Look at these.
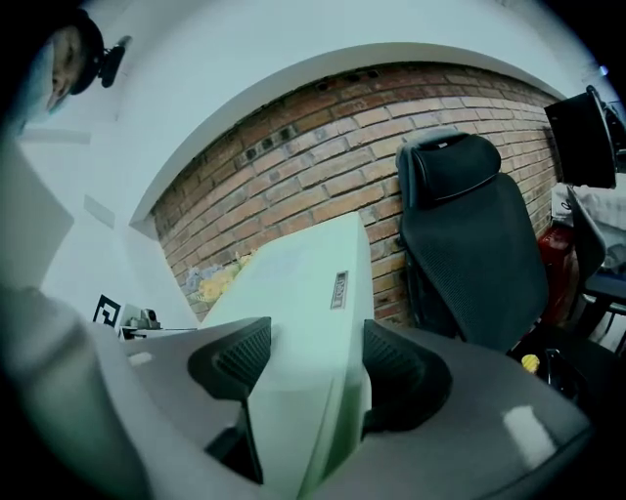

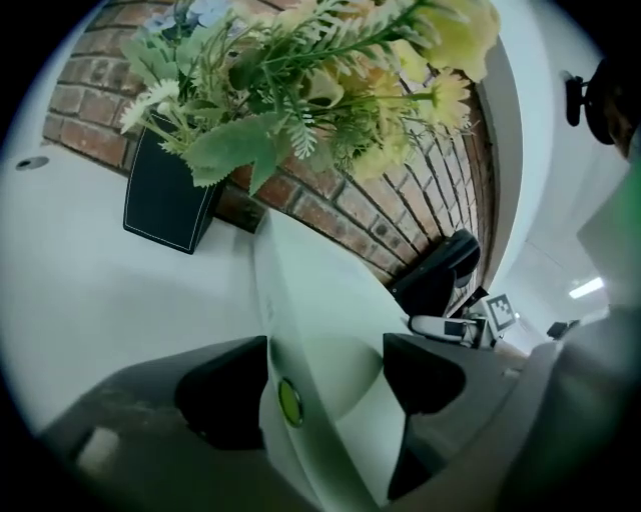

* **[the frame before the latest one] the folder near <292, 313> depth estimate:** 11 centimetres.
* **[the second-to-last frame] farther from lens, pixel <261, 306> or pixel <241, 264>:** Pixel <241, 264>.
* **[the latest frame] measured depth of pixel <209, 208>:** 13 centimetres.
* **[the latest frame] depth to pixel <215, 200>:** 16 centimetres.
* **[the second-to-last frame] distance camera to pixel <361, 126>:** 37 centimetres.
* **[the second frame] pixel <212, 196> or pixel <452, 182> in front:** Pixel <212, 196>.
